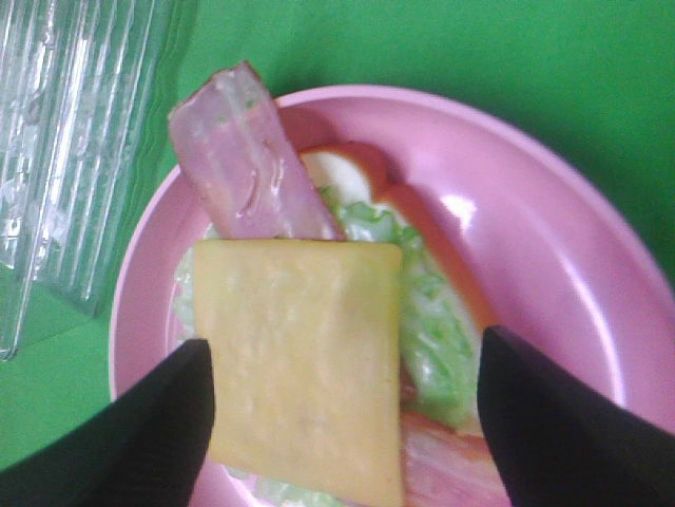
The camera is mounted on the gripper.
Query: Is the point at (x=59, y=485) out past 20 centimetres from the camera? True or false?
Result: False
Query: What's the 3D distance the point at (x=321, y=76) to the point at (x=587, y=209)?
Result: It's about 10.9 centimetres.
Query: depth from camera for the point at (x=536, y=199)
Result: That's 15.7 centimetres.
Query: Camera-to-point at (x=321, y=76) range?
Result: The depth is 20.1 centimetres.
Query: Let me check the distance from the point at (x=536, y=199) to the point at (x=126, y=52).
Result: About 19.2 centimetres.
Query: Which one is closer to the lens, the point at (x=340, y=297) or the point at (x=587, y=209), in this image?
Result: The point at (x=587, y=209), I think.
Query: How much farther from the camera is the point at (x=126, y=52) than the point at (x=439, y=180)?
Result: 6.8 centimetres more distance.
